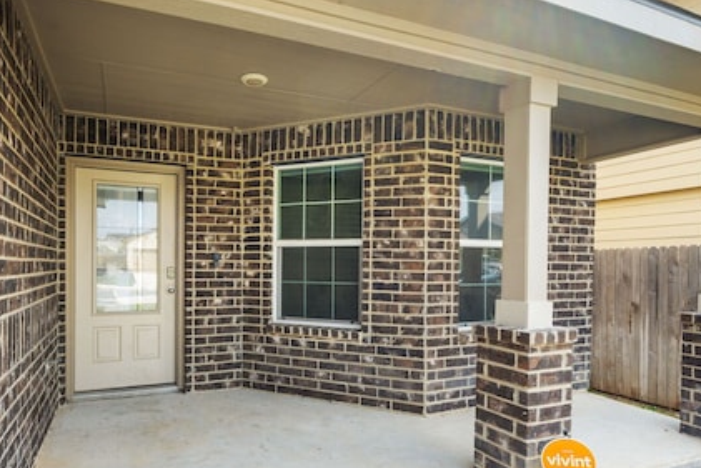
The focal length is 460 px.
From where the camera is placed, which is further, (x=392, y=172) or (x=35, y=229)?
(x=392, y=172)

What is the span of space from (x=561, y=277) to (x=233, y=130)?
3.33 meters

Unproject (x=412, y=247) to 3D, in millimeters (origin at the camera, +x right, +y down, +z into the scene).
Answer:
(467, 121, 3771)

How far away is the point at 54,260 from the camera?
3.20 metres

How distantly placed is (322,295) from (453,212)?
131 centimetres

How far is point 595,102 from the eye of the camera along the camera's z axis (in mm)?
3123

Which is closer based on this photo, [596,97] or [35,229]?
[35,229]

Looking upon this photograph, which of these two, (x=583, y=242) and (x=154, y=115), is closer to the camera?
(x=154, y=115)

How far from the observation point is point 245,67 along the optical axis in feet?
9.47

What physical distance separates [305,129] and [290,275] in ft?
4.32

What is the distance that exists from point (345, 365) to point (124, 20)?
2.92m

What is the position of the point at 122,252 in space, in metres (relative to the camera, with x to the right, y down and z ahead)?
(-2.02, 0.16, 3.77)

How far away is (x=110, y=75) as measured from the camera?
2910 millimetres

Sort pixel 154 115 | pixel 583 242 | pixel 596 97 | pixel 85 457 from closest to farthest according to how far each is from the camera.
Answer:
pixel 85 457
pixel 596 97
pixel 154 115
pixel 583 242

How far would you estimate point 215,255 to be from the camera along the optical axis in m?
4.01

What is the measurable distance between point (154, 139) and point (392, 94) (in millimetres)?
2032

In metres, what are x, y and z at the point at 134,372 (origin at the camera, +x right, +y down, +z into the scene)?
(-1.92, 1.23, 3.73)

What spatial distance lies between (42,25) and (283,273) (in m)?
2.60

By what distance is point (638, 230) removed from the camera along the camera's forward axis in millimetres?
6978

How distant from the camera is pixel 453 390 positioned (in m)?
3.80

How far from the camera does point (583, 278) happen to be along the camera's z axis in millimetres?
4703

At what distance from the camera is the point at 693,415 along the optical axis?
3.53m

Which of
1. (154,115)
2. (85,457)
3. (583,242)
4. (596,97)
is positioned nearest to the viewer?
(85,457)
